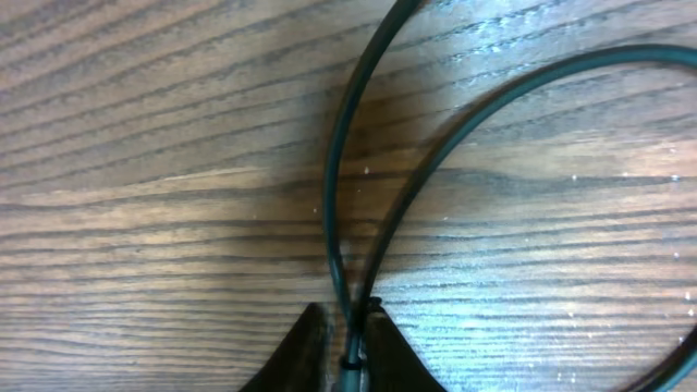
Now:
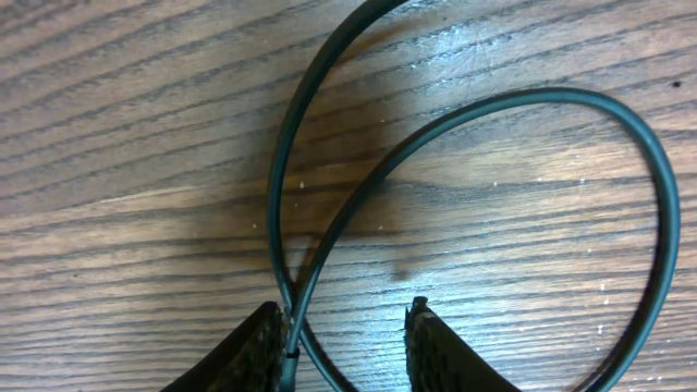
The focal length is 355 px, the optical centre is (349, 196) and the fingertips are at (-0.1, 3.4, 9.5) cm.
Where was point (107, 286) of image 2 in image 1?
[166, 263]
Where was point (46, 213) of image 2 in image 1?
[114, 188]
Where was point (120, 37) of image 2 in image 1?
[194, 15]
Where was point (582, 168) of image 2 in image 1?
[675, 163]
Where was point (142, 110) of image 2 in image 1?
[211, 89]
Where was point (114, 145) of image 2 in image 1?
[182, 123]
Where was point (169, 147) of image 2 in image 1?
[235, 127]
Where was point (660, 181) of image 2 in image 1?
out of view
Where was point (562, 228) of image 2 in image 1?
[646, 228]
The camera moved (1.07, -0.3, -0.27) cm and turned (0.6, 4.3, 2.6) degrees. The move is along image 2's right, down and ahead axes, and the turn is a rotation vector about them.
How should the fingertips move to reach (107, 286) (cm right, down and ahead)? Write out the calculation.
Same point in image 1: (166, 263)
Lens distortion: small
Corrected for the turn = (166, 263) rotated by (-0.6, -4.3, -2.6) degrees = (134, 279)
Disparity in x = 134 - 107 = 27 px
Pixels from centre = 134 - 349 = -215 px
Depth = (focal length × move right - pixels from centre × move ahead) / disparity = (355 × 1.07 - (-215) × (-0.27)) / 27 = (379.85 - 58.05) / 27 = 321.8 / 27 = 11.9 cm
Right of the camera = (x - centre x) × depth / focal length = (107 - 349) × 11.9 / 355 = -8.1 cm
Down from the camera = (y - centre y) × depth / focal length = (286 - 196) × 11.9 / 355 = 3.0 cm
Offset = (right, down, depth) - fingertips = (-8.1, 3.0, 11.9) - (-0.1, 3.4, 9.5) = (-8.0, -0.4, 2.4) cm
Would closing now pinch that exact spot? no
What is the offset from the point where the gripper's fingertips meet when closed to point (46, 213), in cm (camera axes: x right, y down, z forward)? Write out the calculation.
Same point in image 1: (114, 188)
Lens distortion: small, but the shift is too small to rely on once the turn is undone
Depth by eye ≈ 10.8 cm
Right of the camera ≈ -9.4 cm
Down from the camera ≈ 0.5 cm
Offset = (right, down, depth) - fingertips = (-9.4, 0.5, 10.8) - (-0.1, 3.4, 9.5) = (-9.3, -2.9, 1.3) cm
Would closing now pinch that exact spot? no
